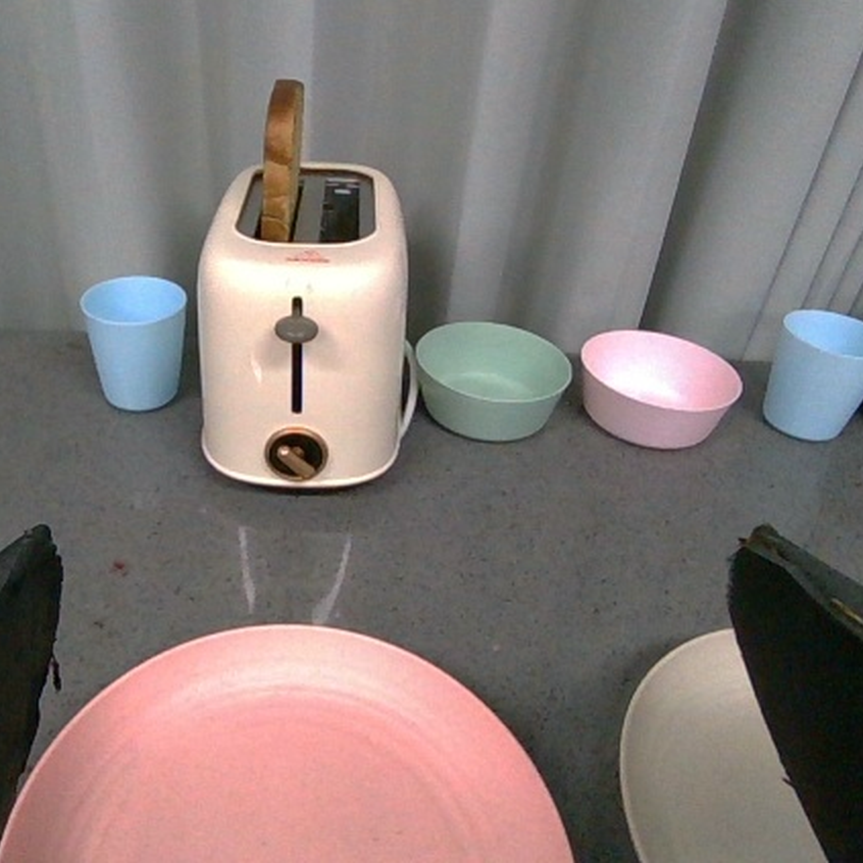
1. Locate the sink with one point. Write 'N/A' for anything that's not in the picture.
N/A
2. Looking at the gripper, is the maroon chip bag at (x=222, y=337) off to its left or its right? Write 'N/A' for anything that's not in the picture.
N/A
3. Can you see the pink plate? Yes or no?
Yes.
